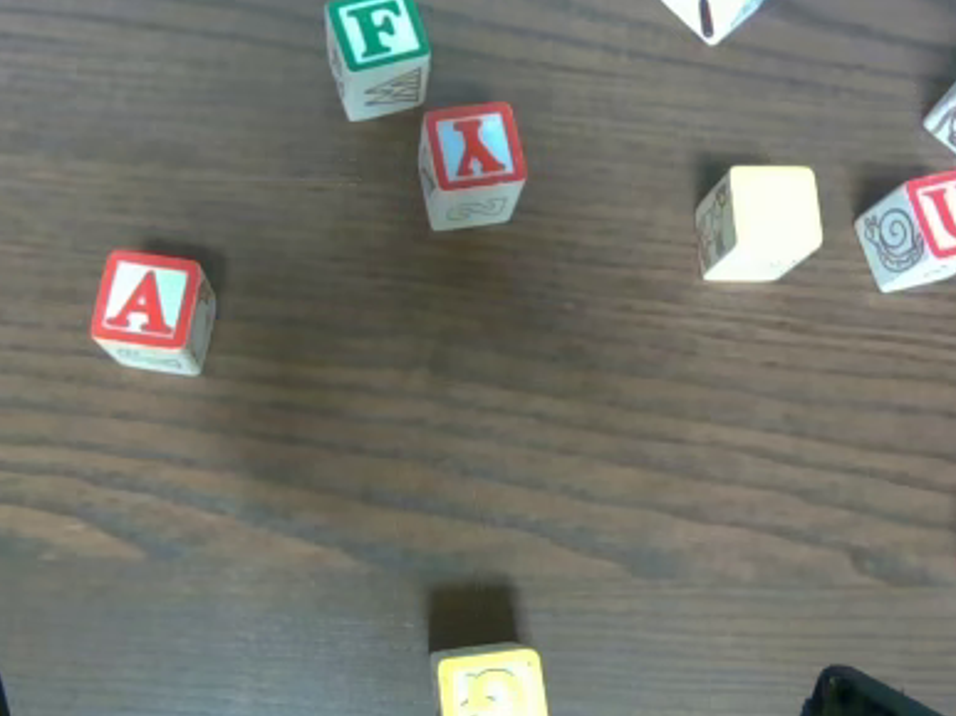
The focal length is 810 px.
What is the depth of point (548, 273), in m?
0.291
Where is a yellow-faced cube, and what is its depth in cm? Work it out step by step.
Location: (484, 677)
Endpoints: (442, 712), (542, 697)
Apparent size = √((542 - 442)² + (712 - 697)²) = 101 px
Real size ≈ 2.9 cm
Depth = focal length × real size / apparent size = 810 × 2.9 / 101 = 23.3 cm
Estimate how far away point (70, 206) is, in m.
0.287
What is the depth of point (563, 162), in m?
0.300
